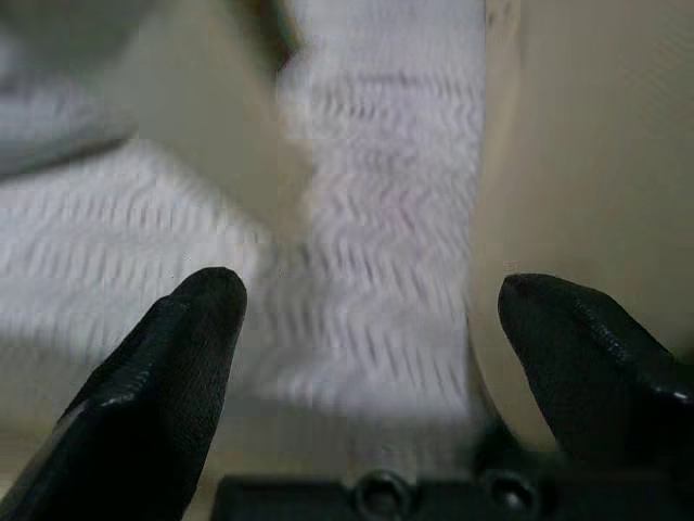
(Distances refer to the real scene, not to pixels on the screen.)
How far off is the point at column 591, row 291 from the point at column 505, row 325? -> ~0.028 meters
Distance between the point at column 665, row 379 and the point at column 209, row 408 please -> About 0.073 meters.
From the camera's viewpoint, is the point at column 505, row 325 closer in than the point at column 624, row 342? (Y/N) -> N
If you stretched a string from the point at column 624, row 342 straight to the point at column 214, row 375, how long would it be? -> Straight line: 0.070 meters.
